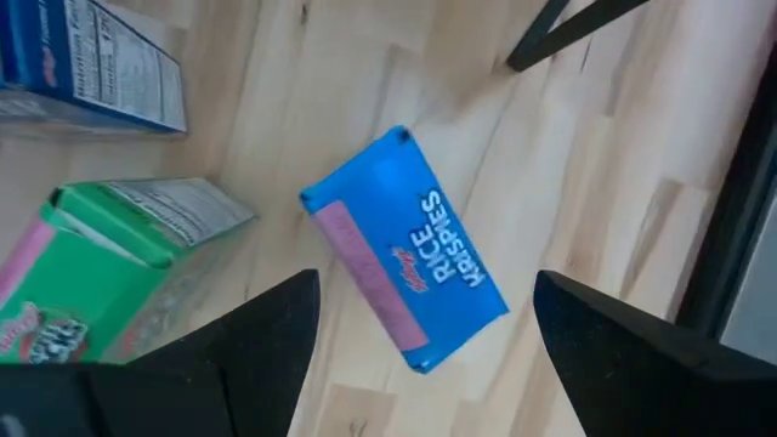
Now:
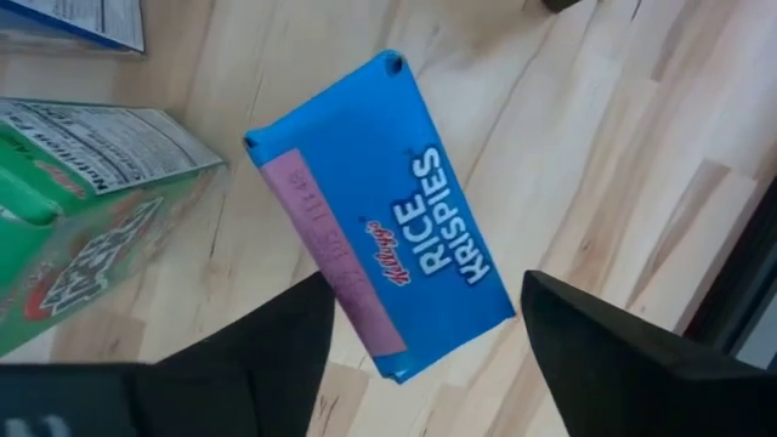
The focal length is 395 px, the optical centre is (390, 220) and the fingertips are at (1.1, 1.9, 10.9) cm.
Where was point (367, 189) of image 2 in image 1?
[390, 224]
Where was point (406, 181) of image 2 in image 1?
[417, 215]
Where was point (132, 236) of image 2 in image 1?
[194, 281]
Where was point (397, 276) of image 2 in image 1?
[417, 286]
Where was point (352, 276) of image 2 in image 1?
[384, 288]
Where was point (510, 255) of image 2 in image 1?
[507, 267]
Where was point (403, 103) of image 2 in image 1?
[411, 163]
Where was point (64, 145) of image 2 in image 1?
[162, 211]
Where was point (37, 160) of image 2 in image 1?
[152, 224]
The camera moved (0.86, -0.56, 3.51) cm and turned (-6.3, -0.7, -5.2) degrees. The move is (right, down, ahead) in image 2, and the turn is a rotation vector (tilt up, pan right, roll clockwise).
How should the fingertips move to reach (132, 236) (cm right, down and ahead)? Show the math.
In image 1: (194, 281)
Lens distortion: small
Corrected for the turn = (194, 281) rotated by (6.3, 0.7, 5.2) degrees = (199, 219)
Parallax in x = 199 - 132 = 67 px
Pixels from centre = 199 - 390 = -191 px
Depth = (focal length × move right - pixels from centre × move ahead) / parallax = (395 × 0.86 - (-191) × 3.51) / 67 = (339.7 - (-670.41)) / 67 = 1010.11 / 67 = 15.1 cm
Right of the camera = (x - centre x) × depth / focal length = (132 - 390) × 15.1 / 395 = -9.9 cm
Down from the camera = (y - centre y) × depth / focal length = (236 - 220) × 15.1 / 395 = 0.6 cm
From the fingertips = (right, down, depth) - fingertips = (-9.9, 0.6, 15.1) - (1.1, 1.9, 10.9) = (-11.0, -1.3, 4.2) cm
Would the fingertips close on that exact spot? no
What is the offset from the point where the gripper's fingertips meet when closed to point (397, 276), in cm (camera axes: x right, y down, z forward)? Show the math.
In image 1: (417, 286)
Lens distortion: small
Corrected for the turn = (417, 286) rotated by (6.3, 0.7, 5.2) degrees = (417, 244)
Parallax in y = 244 - 276 = -32 px
Pixels from centre = 244 - 220 = 24 px
Depth = (focal length × move down - pixels from centre × move ahead) / parallax = (395 × (-0.56) - 24 × 3.51) / (-32) = (-221.2 - 84.24) / (-32) = -305.44 / (-32) = 9.5 cm
Right of the camera = (x - centre x) × depth / focal length = (397 - 390) × 9.5 / 395 = 0.2 cm
Down from the camera = (y - centre y) × depth / focal length = (276 - 220) × 9.5 / 395 = 1.3 cm
From the fingertips = (right, down, depth) - fingertips = (0.2, 1.3, 9.5) - (1.1, 1.9, 10.9) = (-0.9, -0.6, -1.4) cm
Would the fingertips close on that exact spot? yes
